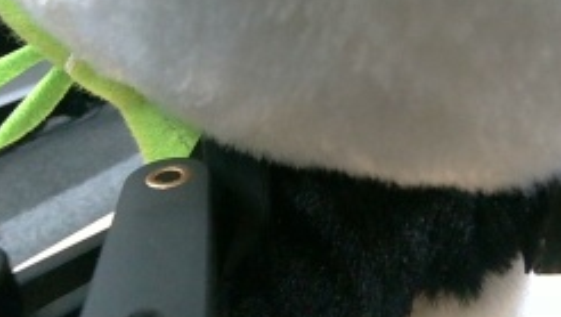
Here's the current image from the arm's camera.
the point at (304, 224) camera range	8 centimetres
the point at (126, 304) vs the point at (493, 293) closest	the point at (126, 304)
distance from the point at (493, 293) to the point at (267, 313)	4 centimetres
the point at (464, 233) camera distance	8 centimetres
